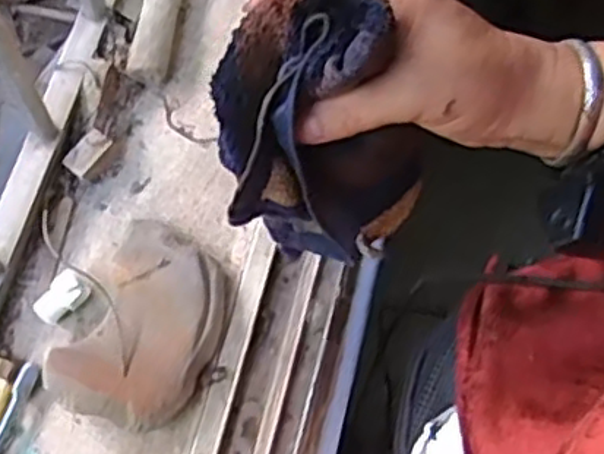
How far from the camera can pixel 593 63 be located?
0.364 metres

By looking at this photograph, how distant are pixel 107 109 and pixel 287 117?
13.79 inches

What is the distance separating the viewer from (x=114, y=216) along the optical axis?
637mm

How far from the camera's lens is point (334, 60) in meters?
0.331

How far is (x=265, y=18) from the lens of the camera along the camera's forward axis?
35.3cm

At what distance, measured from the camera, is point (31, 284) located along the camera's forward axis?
0.615 meters

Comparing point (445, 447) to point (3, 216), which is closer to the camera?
point (445, 447)

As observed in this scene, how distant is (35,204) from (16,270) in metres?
0.053

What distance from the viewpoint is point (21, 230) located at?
0.617 metres

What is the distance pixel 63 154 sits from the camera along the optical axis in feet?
2.102

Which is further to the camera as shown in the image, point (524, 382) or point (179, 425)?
point (179, 425)

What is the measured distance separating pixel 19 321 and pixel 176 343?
134 millimetres

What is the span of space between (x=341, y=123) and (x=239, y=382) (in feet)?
0.897

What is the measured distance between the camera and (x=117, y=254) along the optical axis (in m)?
0.591

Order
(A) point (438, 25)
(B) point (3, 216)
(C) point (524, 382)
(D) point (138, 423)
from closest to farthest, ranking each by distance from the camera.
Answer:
1. (A) point (438, 25)
2. (C) point (524, 382)
3. (D) point (138, 423)
4. (B) point (3, 216)

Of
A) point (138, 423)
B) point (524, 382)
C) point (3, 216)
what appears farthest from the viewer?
point (3, 216)

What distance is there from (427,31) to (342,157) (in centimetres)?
6.7

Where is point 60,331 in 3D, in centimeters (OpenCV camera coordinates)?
(-18.0, 7.8, 60.4)

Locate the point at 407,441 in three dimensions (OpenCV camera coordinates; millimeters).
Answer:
(62, 126, 491)

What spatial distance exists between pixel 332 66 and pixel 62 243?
14.52 inches

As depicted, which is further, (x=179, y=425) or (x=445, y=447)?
(x=179, y=425)

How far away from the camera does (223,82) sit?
38.0 cm

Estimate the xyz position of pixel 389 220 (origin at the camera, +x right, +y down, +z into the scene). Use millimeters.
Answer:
(44, -3, 418)
